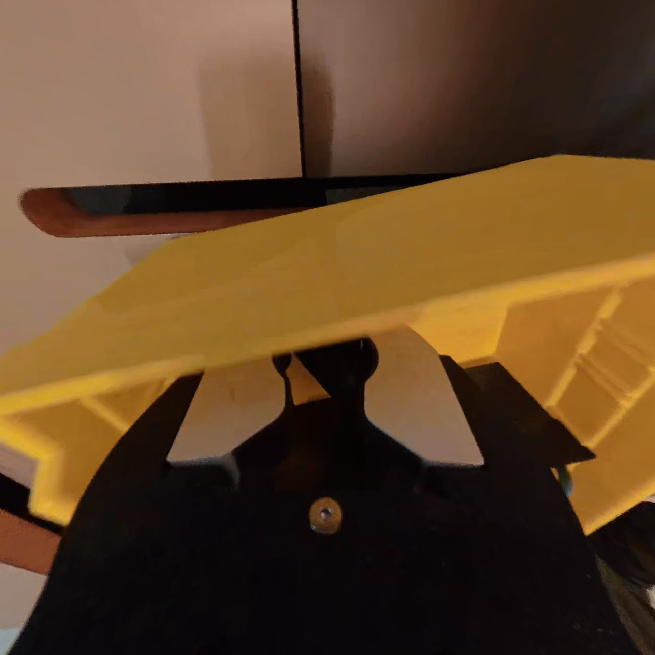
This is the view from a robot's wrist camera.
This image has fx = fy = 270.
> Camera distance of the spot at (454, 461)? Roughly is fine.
about 6 centimeters
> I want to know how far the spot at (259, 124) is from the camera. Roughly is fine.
about 11 centimeters
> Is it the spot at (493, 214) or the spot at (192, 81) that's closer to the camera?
the spot at (493, 214)
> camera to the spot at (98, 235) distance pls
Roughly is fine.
about 13 centimeters
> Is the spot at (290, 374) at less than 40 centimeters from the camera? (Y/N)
Y
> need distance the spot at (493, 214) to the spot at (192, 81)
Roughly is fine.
about 11 centimeters
